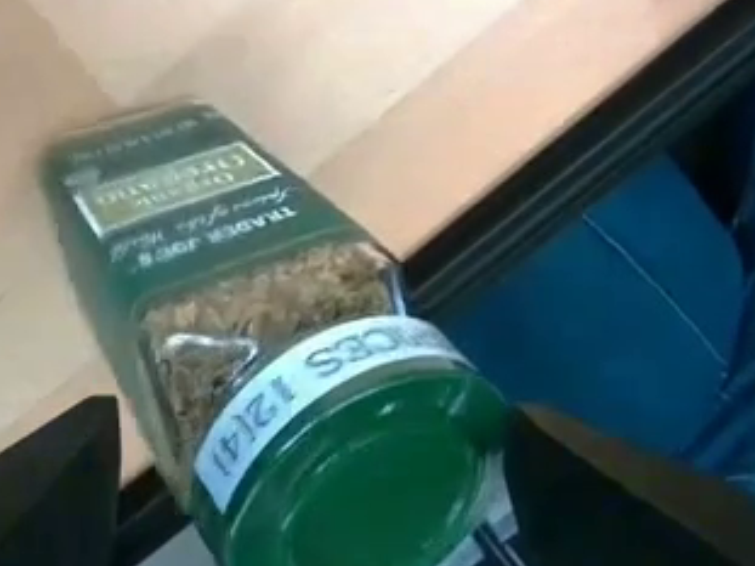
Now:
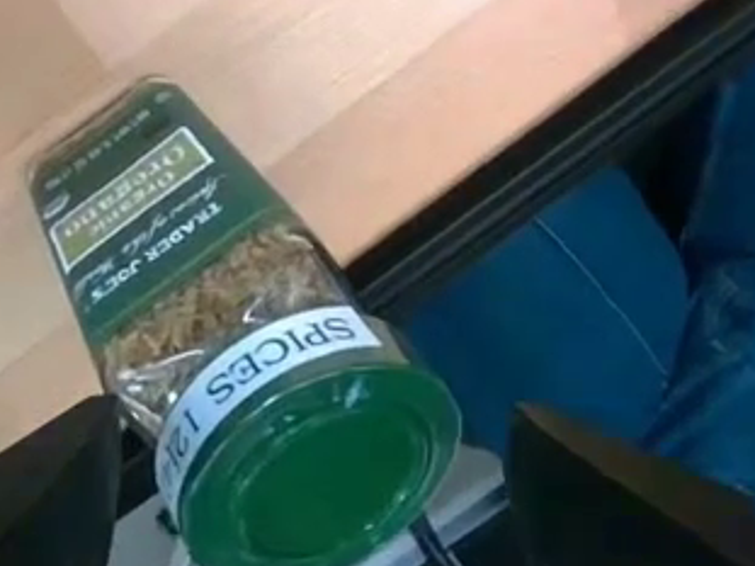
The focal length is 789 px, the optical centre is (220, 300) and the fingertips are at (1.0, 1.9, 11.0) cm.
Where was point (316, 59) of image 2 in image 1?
[339, 74]
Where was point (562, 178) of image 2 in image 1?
[602, 177]
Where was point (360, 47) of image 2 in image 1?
[383, 59]
